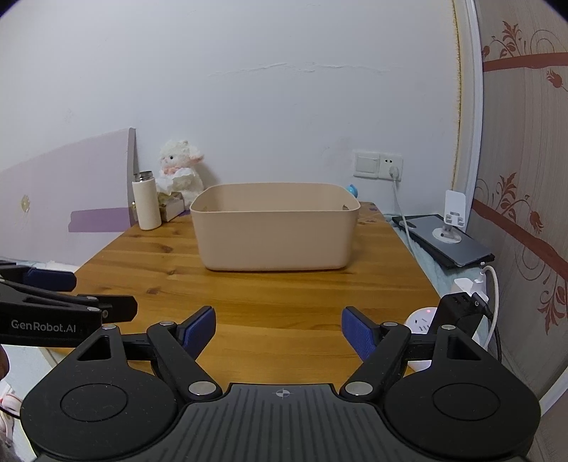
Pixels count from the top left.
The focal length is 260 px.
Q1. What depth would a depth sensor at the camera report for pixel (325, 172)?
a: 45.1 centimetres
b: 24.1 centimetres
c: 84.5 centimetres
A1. c

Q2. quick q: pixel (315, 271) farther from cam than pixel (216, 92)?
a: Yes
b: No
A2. b

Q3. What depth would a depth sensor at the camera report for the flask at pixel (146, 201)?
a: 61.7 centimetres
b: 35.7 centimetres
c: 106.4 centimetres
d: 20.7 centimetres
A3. a

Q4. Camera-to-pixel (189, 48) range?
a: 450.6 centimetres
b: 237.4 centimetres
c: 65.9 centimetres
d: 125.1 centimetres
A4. c

